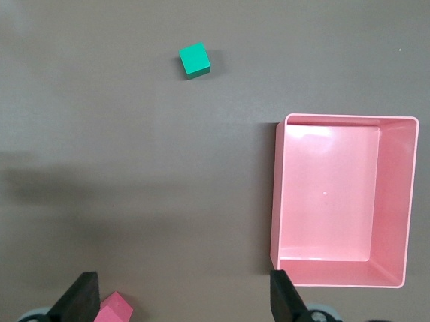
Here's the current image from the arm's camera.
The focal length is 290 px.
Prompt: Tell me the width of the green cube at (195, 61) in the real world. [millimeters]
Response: approximately 50 mm

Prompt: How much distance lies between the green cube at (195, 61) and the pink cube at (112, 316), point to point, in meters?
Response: approximately 0.534 m

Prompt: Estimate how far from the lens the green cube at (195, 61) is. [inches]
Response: approximately 21.7 in

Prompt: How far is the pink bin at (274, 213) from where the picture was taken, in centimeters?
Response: approximately 60.6 cm

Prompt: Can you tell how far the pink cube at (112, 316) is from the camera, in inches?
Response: approximately 23.0 in

